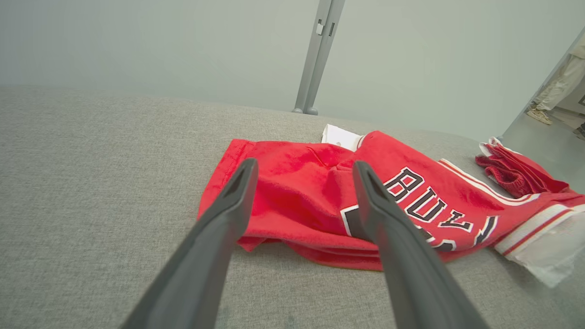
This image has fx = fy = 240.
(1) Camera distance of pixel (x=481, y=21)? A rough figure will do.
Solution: Around 26 in
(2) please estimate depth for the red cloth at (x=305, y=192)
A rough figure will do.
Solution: Around 8 in
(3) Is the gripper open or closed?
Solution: Open
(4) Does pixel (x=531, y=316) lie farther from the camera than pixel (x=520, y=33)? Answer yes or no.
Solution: No
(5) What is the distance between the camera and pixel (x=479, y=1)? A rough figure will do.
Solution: Around 25 in
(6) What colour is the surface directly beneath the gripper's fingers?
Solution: Grey
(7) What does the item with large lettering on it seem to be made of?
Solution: Fabric
